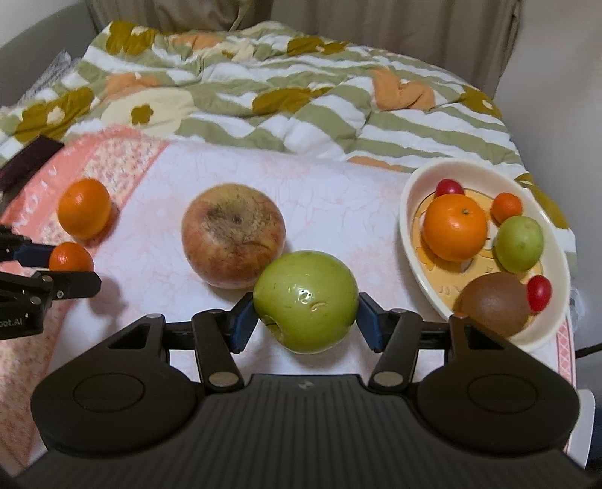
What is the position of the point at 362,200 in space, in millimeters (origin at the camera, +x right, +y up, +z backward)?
(54, 29, -257)

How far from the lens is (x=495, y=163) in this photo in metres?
0.60

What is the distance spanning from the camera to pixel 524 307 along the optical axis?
0.15 metres

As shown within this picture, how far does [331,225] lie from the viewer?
9.40 inches

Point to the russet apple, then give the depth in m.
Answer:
(233, 235), 0.160 m

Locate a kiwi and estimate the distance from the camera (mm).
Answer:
(495,304), 161 mm

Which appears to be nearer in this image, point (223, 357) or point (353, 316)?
point (223, 357)

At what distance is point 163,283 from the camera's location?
0.653ft

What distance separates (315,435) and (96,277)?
0.575ft

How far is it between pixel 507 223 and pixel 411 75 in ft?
2.80

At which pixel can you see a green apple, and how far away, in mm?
(306,307), 111 mm

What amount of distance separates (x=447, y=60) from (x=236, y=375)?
148.6 cm

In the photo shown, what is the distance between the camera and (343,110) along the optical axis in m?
0.60

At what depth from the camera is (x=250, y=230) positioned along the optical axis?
166 mm

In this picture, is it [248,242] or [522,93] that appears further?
[522,93]

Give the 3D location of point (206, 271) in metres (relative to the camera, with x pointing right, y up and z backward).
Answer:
(-0.059, -0.024, -0.162)

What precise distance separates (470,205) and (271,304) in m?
0.17

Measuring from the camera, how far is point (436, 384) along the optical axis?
0.168 ft

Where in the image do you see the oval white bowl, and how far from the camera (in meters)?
(408,226), 0.210 meters

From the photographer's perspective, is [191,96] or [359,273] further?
[191,96]

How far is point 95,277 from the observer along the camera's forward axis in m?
0.14
